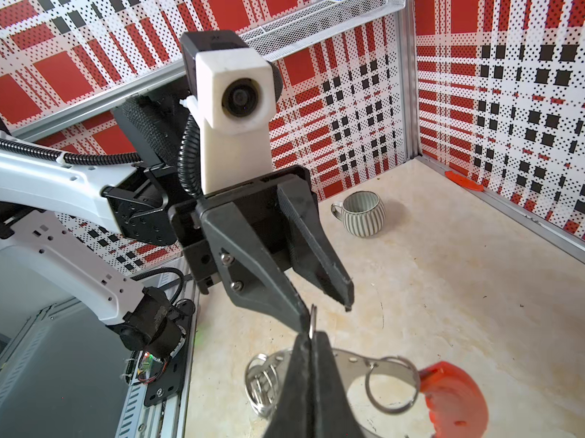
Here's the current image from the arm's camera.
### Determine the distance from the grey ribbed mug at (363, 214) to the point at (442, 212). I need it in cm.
It's about 19.1cm.

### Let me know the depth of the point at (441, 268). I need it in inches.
It's roughly 17.8in from the lens.

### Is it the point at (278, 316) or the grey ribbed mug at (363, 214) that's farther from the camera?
The grey ribbed mug at (363, 214), by depth.

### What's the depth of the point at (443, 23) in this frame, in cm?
Roughly 50.6cm from the viewpoint.

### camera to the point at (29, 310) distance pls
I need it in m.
Roughly 0.836m.

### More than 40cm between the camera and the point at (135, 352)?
yes

